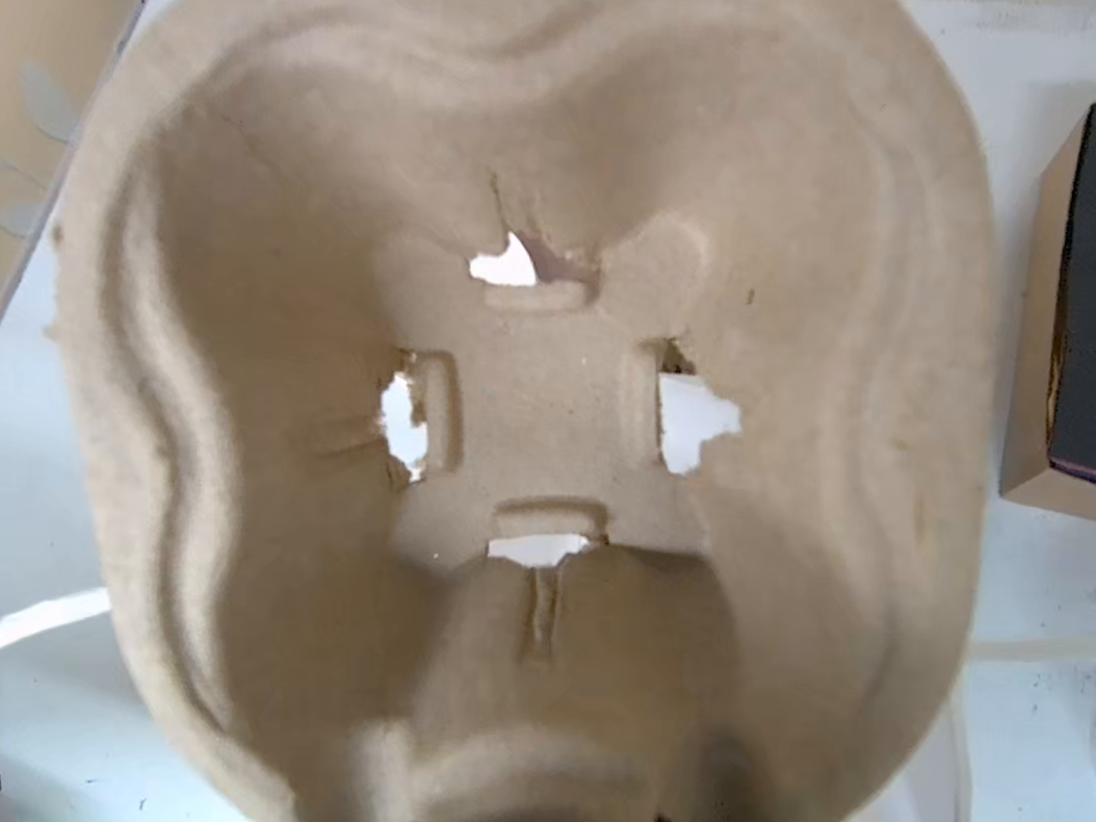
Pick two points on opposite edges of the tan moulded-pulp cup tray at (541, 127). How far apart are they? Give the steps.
Physical size ≈ 10.6 cm
Edge pixels: (89, 502), (987, 502)
Size in the image = 987 − 89 = 898 px
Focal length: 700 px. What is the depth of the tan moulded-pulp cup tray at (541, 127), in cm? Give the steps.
Depth = focal length × physical size / size in the image = 700 × 10.6 / 898 = 8.3 cm
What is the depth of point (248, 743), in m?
0.09
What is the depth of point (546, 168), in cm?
8.9
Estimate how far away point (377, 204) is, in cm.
9.6
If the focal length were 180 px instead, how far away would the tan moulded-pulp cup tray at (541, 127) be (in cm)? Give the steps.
Depth = focal length × physical size / size in the image = 180 × 10.6 / 898 = 2.1 cm
